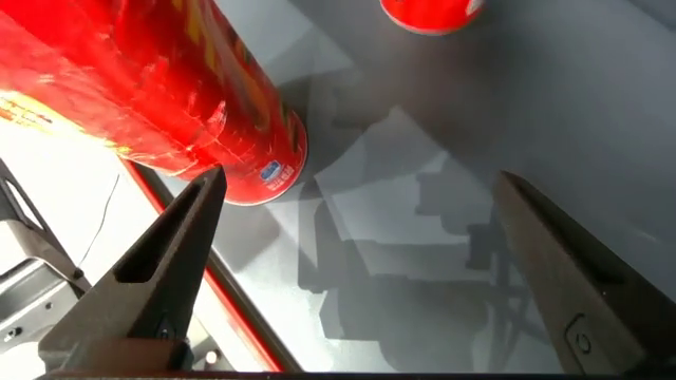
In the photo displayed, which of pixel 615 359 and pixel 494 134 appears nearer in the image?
pixel 615 359

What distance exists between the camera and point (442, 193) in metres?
0.205

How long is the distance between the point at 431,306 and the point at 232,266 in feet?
0.381

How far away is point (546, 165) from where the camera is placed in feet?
0.668

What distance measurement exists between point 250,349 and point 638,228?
0.751 feet

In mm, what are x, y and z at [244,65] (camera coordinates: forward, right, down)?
(129, -34, -47)

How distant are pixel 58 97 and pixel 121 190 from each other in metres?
0.167

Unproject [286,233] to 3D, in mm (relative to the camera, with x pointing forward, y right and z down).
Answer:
(207, -29, 26)

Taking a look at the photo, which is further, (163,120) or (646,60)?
(646,60)

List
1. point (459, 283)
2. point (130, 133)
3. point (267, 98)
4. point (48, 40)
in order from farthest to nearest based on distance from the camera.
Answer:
point (459, 283) > point (267, 98) > point (130, 133) > point (48, 40)

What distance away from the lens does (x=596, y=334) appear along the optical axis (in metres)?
0.074

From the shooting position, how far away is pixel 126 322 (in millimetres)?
66

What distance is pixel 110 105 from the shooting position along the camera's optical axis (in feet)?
0.285

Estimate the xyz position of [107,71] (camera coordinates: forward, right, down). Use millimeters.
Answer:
(78, -52, -27)

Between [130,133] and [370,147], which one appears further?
[370,147]

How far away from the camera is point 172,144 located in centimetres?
11.5

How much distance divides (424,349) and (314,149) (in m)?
0.132

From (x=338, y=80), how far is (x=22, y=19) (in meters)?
0.182

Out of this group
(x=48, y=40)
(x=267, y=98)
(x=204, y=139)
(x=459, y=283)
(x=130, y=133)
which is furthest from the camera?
(x=459, y=283)

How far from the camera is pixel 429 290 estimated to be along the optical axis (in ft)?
0.629

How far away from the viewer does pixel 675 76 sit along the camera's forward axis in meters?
0.209

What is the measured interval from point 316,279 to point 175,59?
141 millimetres

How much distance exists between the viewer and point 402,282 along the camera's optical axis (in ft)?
0.637
